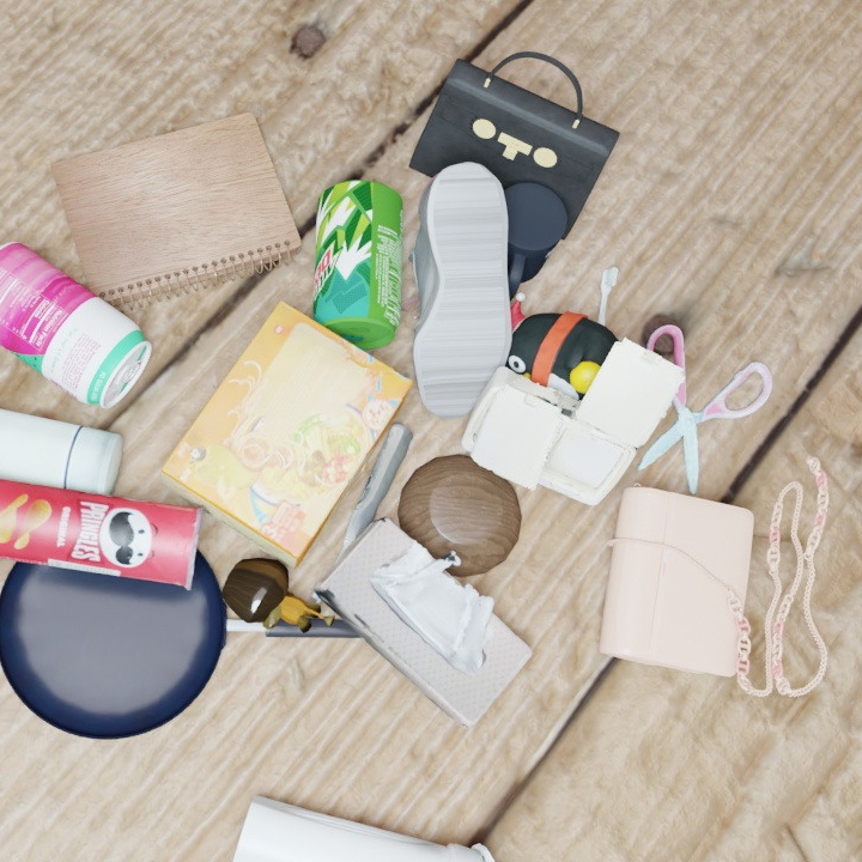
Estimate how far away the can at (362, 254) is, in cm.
104.6
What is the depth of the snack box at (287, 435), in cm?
99.6
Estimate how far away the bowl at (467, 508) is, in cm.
101.2
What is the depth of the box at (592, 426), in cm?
94.1
